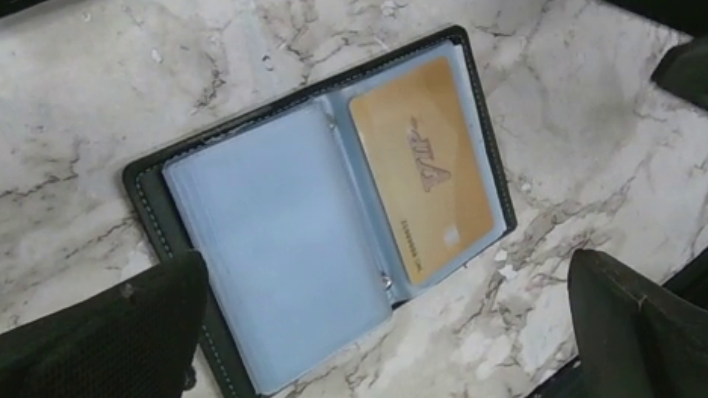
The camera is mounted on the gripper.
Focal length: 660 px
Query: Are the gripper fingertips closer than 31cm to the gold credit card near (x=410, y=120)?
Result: Yes
